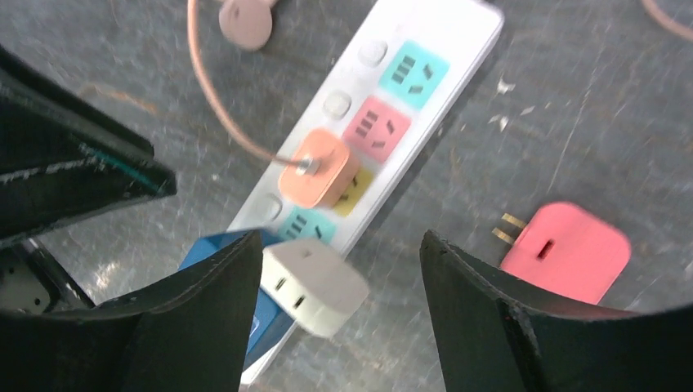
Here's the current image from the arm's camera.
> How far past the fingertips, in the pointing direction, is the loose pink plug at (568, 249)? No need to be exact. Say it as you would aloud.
Thirty millimetres.
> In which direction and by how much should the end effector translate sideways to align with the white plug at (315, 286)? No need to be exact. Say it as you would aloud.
Left by thirteen millimetres.
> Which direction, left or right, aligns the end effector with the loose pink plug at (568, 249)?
Right.
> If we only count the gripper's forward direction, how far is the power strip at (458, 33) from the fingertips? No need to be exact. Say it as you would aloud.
One hundred thirty-six millimetres.
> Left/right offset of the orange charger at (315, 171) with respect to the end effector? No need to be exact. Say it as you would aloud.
Left by fourteen millimetres.
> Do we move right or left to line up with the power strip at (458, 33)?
Right.
